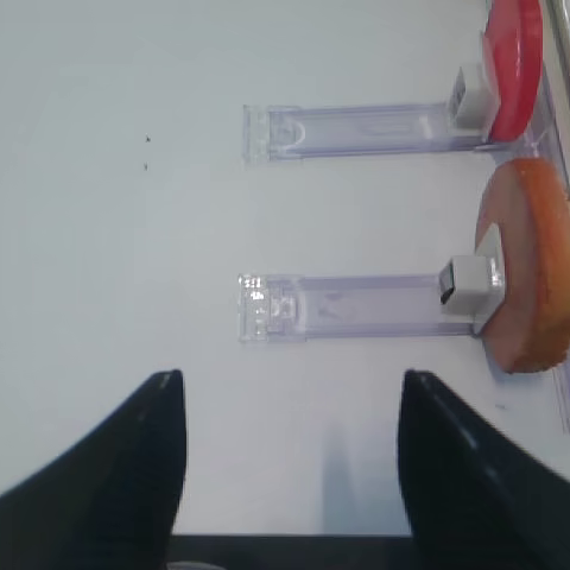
If the hand keeps moving straight where it points, how far until the fingertips are level with the slice at (530, 333)? Answer: 10.1cm more.
Sideways adjustment for the slice at (530, 333)? Answer: For the slice at (530, 333): 9.6cm right.
